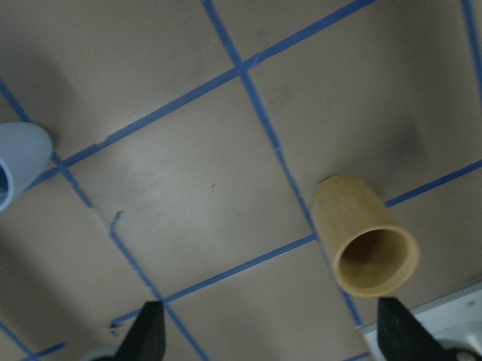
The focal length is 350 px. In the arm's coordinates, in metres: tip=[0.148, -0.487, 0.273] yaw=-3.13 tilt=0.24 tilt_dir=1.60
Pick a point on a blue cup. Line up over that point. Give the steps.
Blue cup: at (25, 144)
Going straight down, the gripper lands at: (250, 148)
Gap right in the image: about -0.234 m
Gap up in the image: about 0.026 m
Image right, in the arm's axes = (cos(yaw), sin(yaw)) = (cos(-3.13), sin(-3.13)) = (-1.000, -0.012)
Image up, in the arm's axes = (-sin(yaw), cos(yaw)) = (0.012, -1.000)
Move = gap right * image right + gap up * image up = -0.234 * (-1.000, -0.012) + 0.026 * (0.012, -1.000) = (0.234, -0.023) m
Goal = tip + move = (0.148, -0.487) + (0.234, -0.023) = (0.382, -0.510) m
Length of the move = sqrt(0.234^2 + (-0.023)^2) = 0.235 m
Lined up to begin with (within 0.02 m)? 0.235 >= 0.02, so no
